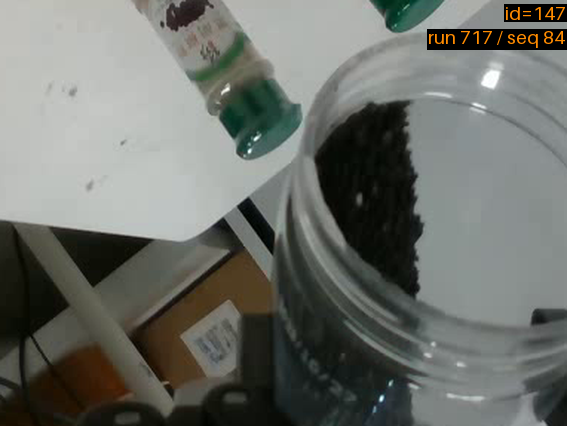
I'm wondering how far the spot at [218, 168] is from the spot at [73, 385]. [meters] 0.643
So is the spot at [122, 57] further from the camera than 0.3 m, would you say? yes
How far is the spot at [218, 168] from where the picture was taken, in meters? 0.746
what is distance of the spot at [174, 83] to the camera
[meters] 0.560
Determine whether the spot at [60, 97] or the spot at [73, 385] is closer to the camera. spot at [60, 97]
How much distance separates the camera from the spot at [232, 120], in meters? 0.420
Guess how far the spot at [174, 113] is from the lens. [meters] 0.597
